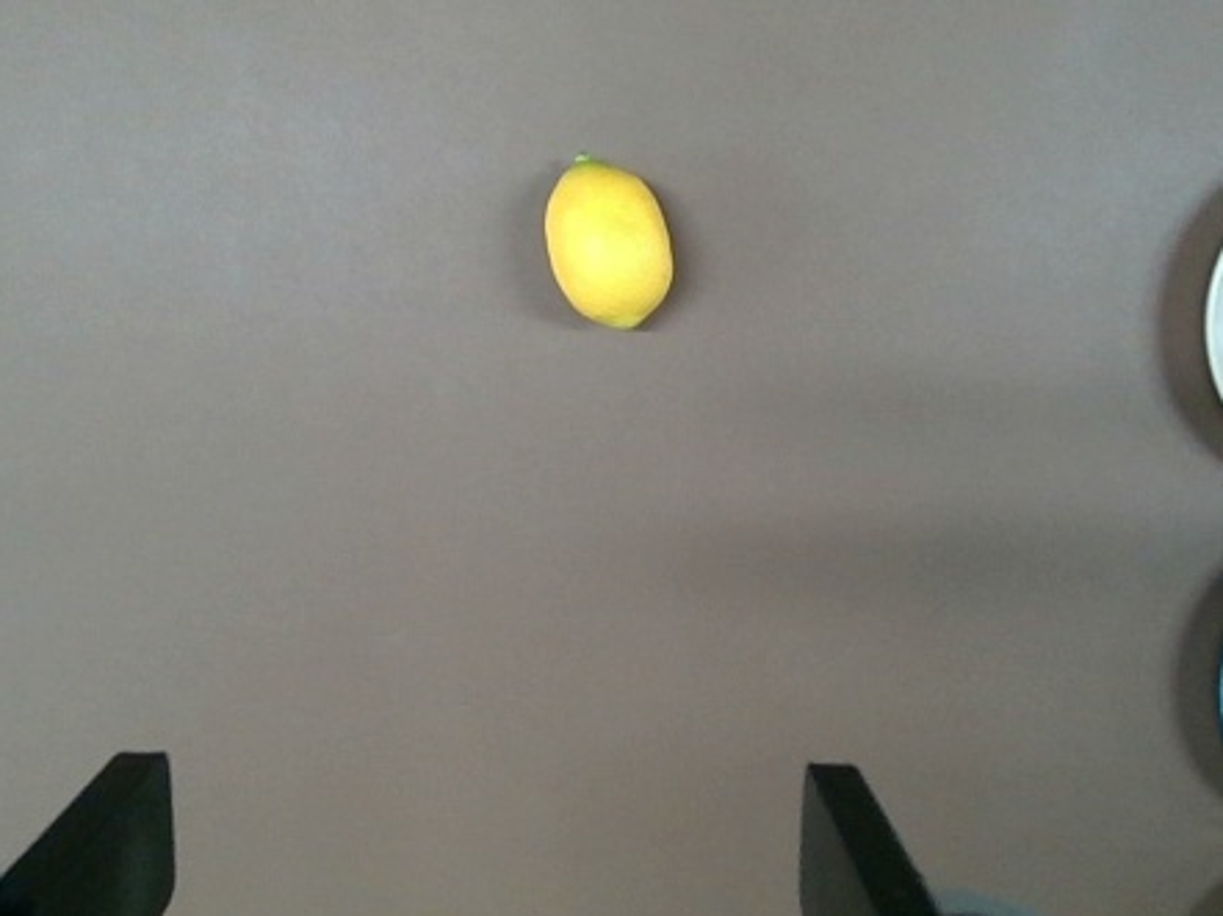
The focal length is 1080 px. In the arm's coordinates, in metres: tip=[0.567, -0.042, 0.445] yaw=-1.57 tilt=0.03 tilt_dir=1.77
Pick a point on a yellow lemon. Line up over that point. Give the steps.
Yellow lemon: at (610, 247)
Where the gripper would land: (565, 447)
Offset right in the picture ≈ 0.025 m
Offset up in the picture ≈ 0.107 m
Picture right, in the arm's axes = (cos(yaw), sin(yaw)) = (cos(-1.57), sin(-1.57)) = (0.001, -1.000)
Picture up, in the arm's axes = (-sin(yaw), cos(yaw)) = (1.000, 0.001)
Move = offset right × picture right + offset up × picture up = 0.025 × (0.001, -1.000) + 0.107 × (1.000, 0.001) = (0.107, -0.025) m
New position = tip + move = (0.567, -0.042) + (0.107, -0.025) = (0.674, -0.067) m
Length of the move = √(0.107² + (-0.025)²) = 0.110 m
Already lined up (within 0.02 m)? 0.110 ≥ 0.02, so no
